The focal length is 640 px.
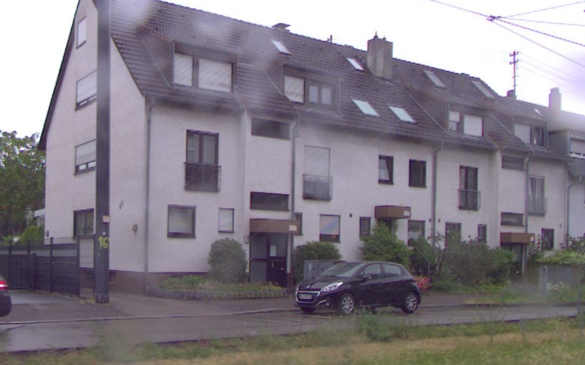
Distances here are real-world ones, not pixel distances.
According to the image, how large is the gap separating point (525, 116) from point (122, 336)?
33.6 metres

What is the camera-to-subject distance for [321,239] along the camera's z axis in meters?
26.1

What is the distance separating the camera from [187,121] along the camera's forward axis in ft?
78.7

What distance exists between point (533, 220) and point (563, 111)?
13.5 metres

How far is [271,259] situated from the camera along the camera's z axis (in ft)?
84.6

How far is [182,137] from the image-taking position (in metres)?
23.8

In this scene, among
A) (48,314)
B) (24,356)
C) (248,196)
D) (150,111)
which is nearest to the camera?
(24,356)

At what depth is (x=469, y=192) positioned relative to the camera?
3478 centimetres

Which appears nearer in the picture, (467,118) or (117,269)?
(117,269)

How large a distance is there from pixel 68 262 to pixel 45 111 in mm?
13556

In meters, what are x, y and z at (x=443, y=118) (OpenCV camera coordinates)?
(7.25, -2.93, 34.17)

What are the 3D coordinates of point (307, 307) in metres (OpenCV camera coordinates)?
(0.36, 3.26, 17.48)

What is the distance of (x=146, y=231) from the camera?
891 inches

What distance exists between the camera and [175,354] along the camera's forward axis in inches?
339

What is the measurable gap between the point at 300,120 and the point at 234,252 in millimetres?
7096

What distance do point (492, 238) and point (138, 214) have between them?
1995 centimetres

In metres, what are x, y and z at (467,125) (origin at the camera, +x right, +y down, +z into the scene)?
(8.74, -2.71, 35.60)

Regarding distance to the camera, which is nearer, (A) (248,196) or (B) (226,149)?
(B) (226,149)

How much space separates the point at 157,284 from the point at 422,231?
15226 millimetres

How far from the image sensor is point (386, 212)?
3080cm

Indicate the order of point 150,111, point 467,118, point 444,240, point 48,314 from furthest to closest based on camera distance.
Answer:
1. point 467,118
2. point 444,240
3. point 150,111
4. point 48,314

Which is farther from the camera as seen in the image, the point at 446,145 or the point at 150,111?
the point at 446,145

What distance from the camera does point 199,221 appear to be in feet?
79.1
